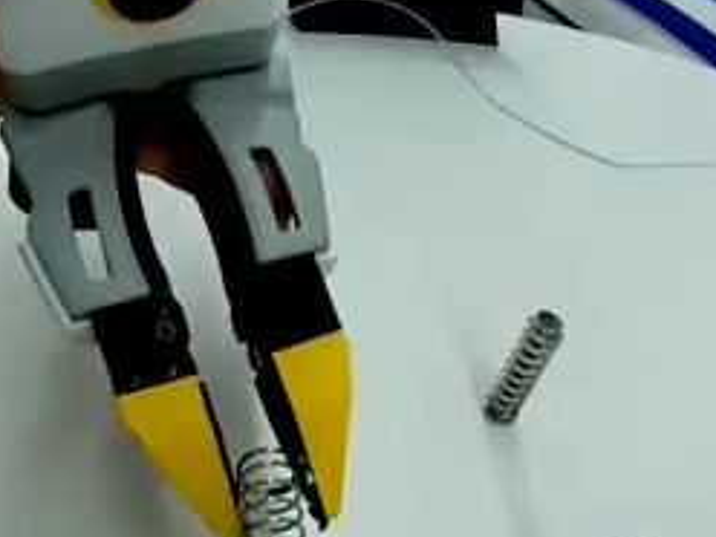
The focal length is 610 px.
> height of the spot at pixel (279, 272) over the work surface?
3.8 inches.
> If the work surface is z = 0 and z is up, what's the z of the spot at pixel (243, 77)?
5.1 inches.
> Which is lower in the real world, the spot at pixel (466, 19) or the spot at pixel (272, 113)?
The spot at pixel (466, 19).
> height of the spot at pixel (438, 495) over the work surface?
0.0 inches.
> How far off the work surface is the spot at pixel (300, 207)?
4.2 inches.
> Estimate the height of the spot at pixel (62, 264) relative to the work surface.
4.0 inches.
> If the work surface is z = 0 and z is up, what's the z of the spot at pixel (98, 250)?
4.1 inches.
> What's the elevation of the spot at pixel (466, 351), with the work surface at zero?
0.0 inches.
